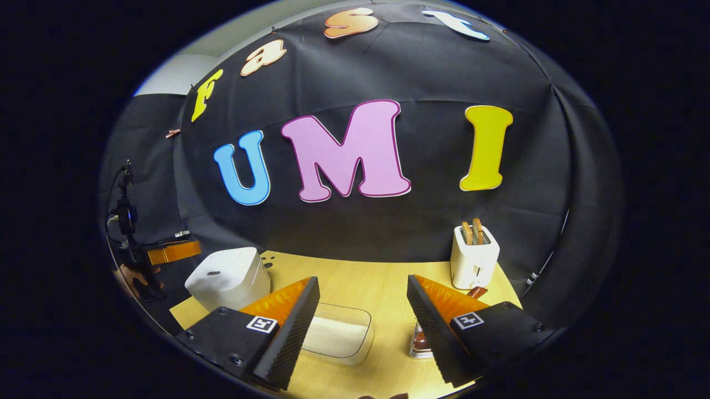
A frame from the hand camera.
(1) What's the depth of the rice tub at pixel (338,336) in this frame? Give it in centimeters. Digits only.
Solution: 32.2
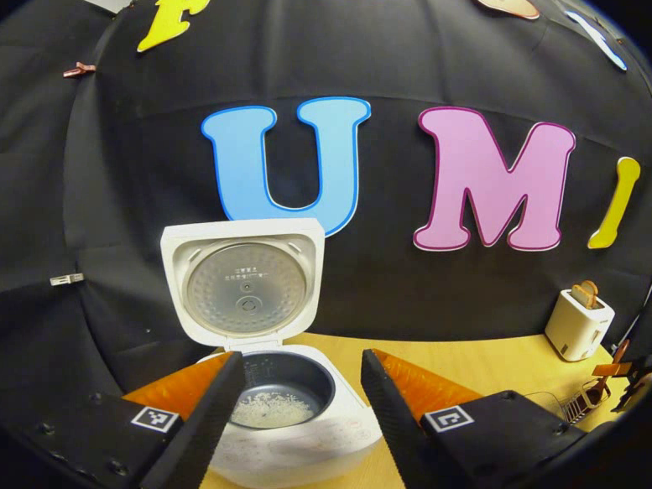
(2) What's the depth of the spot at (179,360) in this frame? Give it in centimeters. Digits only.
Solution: 73.8
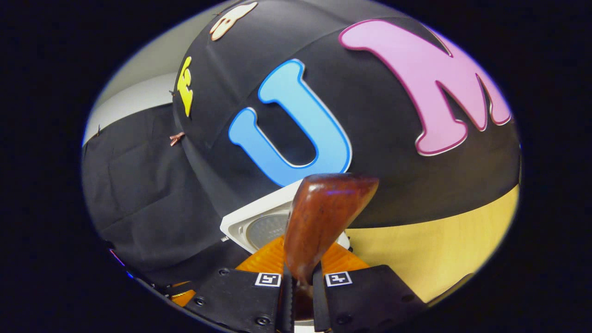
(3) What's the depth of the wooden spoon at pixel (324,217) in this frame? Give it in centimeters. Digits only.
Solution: 6.2
